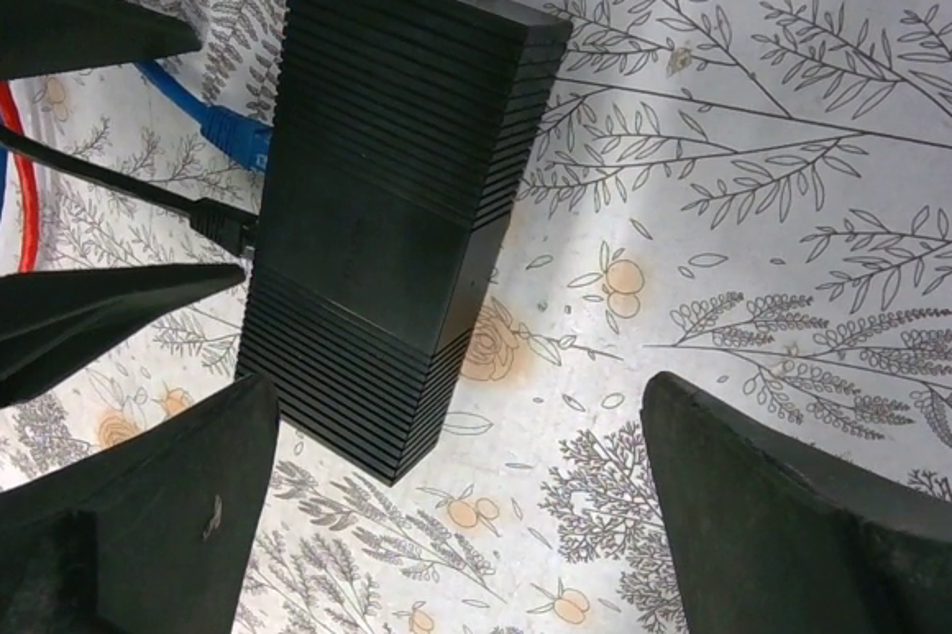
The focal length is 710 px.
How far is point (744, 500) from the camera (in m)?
0.10
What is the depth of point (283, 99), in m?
0.19
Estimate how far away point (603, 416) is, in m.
0.21
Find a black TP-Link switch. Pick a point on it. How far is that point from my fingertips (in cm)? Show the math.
Where the fingertips would meet: at (459, 388), depth: about 14.9 cm
Black TP-Link switch: at (419, 61), depth: about 16.8 cm
Forward = object depth - fingertip depth = 16.8 - 14.9 = 1.9 cm
Right of the fingertips: about -1.0 cm
Down from the fingertips: about -7.5 cm
Straight-line distance = sqrt(forward^2 + right^2 + down^2) = sqrt(1.9^2 + (-1.0)^2 + (-7.5)^2) = 7.8 cm
